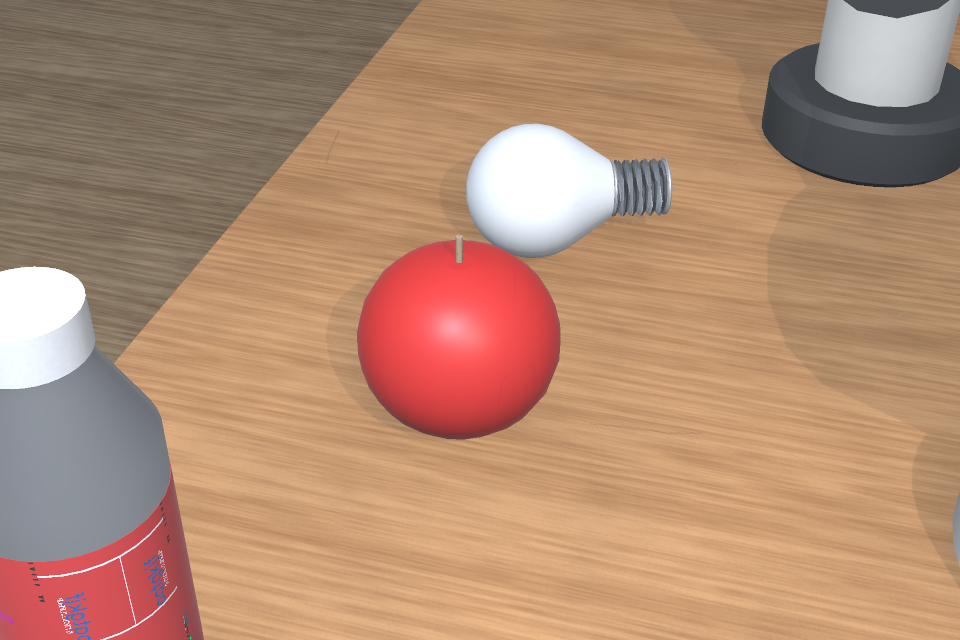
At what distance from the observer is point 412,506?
0.422 meters

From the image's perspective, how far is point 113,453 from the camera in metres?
0.288

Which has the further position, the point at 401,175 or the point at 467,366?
the point at 401,175

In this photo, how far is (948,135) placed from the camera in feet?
1.934

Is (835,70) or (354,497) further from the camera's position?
(835,70)

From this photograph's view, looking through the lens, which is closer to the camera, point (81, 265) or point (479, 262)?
point (479, 262)

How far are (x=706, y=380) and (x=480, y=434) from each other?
0.104 meters

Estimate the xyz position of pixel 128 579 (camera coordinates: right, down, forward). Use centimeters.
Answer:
(-8.8, 6.5, 30.3)

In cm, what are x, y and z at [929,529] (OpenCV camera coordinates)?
(15.5, 7.2, 41.6)

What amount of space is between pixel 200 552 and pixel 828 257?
1.022 feet

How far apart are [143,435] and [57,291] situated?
4.1cm

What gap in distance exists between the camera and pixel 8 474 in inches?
10.98

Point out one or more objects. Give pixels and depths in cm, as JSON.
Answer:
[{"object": "bulb", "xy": [556, 190], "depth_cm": 51.1}]

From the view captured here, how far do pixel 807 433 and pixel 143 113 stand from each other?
6.887 ft

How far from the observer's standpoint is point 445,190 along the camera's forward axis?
59.7cm

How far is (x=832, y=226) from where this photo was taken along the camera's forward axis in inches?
22.60

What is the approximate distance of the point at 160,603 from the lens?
31.7 centimetres

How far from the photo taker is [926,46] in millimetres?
581
